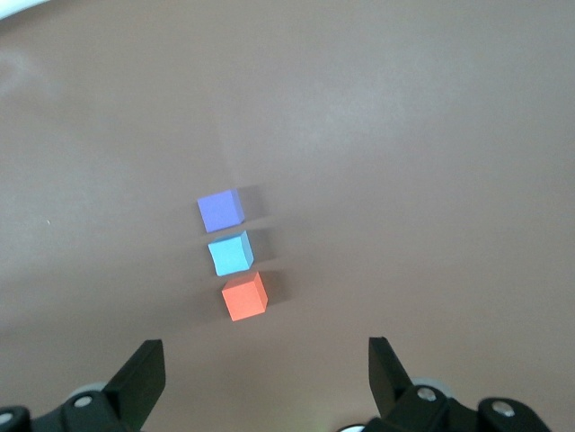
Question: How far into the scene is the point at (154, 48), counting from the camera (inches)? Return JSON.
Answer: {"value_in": 24.0}

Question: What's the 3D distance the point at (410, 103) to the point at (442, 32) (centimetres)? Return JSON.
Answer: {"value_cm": 12.7}

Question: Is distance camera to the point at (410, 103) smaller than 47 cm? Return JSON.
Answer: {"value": false}

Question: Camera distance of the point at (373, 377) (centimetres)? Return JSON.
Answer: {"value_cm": 13.8}

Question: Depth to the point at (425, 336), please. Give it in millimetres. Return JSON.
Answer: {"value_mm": 678}

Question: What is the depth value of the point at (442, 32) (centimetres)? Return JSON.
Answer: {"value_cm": 58.8}

